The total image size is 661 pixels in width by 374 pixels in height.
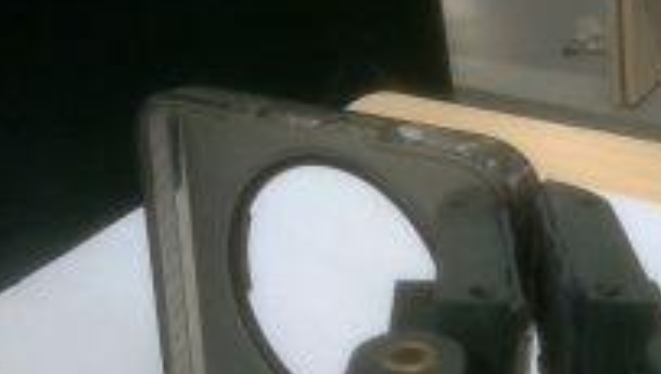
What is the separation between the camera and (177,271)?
0.610 ft

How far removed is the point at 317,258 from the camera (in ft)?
1.378

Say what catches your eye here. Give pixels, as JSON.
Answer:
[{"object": "case", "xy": [255, 245]}]

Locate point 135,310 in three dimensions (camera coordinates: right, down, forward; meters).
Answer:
(-0.112, 0.073, 0.442)

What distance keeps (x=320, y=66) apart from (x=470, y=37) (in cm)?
99.4

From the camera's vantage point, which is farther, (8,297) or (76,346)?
(8,297)

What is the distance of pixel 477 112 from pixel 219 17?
36.71 inches

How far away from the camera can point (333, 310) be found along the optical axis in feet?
1.238

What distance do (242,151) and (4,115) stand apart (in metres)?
1.127

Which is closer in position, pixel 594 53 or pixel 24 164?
pixel 24 164

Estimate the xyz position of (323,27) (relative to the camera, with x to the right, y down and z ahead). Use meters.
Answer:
(-0.009, -0.351, 1.593)

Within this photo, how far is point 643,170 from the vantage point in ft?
1.493

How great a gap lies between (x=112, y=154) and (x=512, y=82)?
1.194m

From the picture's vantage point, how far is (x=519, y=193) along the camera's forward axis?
11.1 cm

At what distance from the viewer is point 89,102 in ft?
4.195

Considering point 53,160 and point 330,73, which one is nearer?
point 53,160

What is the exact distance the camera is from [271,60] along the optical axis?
1.530 m

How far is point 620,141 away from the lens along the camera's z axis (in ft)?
1.632
